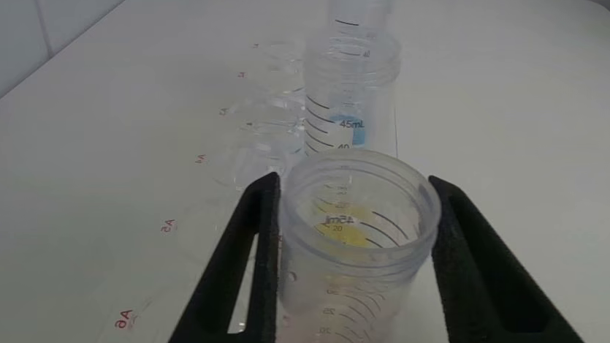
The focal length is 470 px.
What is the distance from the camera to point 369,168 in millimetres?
120

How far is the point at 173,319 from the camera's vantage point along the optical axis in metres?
0.207

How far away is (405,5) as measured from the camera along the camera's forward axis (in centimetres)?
58.5

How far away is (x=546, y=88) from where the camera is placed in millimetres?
440

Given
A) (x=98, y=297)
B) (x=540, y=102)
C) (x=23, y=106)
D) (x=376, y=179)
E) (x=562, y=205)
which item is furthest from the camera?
(x=540, y=102)

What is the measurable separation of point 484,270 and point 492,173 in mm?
251

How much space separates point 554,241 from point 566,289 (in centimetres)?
3.8

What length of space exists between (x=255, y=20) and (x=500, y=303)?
46.2 centimetres

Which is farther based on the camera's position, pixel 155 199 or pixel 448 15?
pixel 448 15

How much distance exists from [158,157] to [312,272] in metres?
0.220

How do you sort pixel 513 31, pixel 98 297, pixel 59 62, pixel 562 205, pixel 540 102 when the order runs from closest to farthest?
pixel 98 297, pixel 562 205, pixel 59 62, pixel 540 102, pixel 513 31

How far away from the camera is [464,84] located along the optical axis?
431mm

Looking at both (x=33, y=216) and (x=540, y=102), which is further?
(x=540, y=102)

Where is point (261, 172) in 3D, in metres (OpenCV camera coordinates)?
(-0.027, 0.001, 0.297)

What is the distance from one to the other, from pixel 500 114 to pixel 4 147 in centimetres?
36.3

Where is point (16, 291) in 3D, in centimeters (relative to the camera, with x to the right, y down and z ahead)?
(-13.1, 5.5, 21.2)

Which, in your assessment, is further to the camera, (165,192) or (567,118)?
(567,118)

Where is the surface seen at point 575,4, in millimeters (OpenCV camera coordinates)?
(379, -233, 666)

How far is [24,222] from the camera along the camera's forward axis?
246 millimetres

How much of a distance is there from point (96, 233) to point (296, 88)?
0.674ft

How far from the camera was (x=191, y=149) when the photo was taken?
1.018 feet

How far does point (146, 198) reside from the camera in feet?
0.882

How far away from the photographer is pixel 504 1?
0.644 metres
